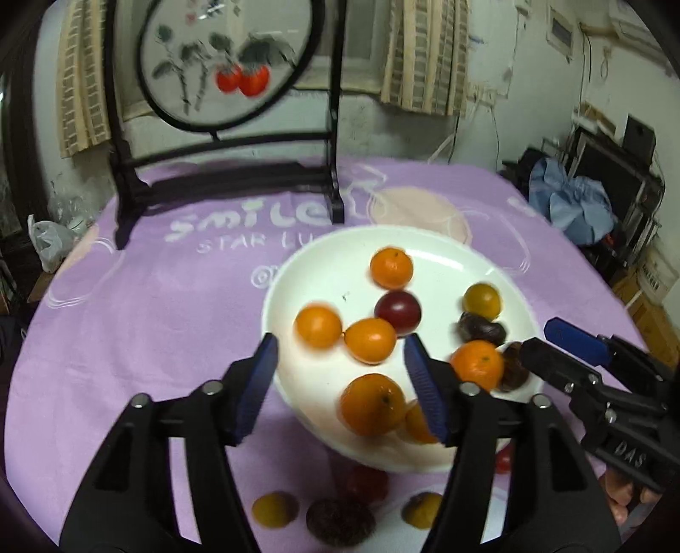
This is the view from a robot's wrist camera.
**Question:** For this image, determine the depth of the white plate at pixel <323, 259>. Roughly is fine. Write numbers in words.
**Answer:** ten inches

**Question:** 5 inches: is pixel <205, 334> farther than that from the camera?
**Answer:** yes

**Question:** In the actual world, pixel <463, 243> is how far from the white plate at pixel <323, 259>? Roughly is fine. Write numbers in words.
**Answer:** eight inches

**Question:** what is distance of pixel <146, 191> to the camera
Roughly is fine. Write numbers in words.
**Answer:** thirteen inches

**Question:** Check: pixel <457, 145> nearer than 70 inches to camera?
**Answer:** yes

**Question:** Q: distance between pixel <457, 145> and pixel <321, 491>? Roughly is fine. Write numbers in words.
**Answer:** fifty inches

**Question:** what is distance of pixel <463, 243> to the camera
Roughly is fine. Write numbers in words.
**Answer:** thirteen inches

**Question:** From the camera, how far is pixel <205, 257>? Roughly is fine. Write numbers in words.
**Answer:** eleven inches

